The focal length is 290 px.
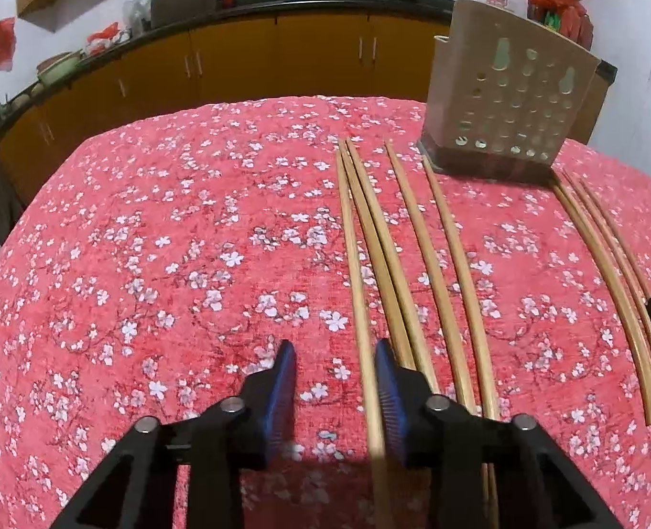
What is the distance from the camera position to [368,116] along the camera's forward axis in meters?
0.279

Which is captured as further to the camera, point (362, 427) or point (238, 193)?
point (238, 193)

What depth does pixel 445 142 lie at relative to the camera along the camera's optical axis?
0.198m

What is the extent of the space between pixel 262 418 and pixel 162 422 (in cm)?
7.0

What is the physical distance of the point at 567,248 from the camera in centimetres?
16.7

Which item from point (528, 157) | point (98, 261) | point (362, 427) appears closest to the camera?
point (362, 427)

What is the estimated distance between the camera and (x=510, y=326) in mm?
132

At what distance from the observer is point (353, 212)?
0.186m

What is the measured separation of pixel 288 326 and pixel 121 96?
1.579m

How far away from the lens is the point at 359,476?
0.306 feet

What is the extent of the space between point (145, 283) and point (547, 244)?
27.1cm

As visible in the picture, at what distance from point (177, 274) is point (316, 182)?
0.373 ft

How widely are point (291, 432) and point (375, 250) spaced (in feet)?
0.336

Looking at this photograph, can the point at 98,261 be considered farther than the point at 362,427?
Yes

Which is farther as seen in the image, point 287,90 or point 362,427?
point 287,90

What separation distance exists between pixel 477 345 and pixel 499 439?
0.070 m

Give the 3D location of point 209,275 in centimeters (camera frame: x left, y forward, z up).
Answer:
(6.5, 15.5, -0.6)

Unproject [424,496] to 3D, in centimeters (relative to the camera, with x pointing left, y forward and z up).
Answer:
(-3.9, 8.5, -9.2)

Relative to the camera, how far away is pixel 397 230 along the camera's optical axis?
17.6 centimetres

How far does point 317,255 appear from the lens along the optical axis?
0.163 metres

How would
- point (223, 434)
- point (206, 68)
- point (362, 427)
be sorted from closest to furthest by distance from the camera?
point (223, 434), point (362, 427), point (206, 68)

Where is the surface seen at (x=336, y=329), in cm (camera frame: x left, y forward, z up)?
(-0.5, 13.5, -3.0)

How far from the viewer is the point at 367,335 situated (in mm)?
133
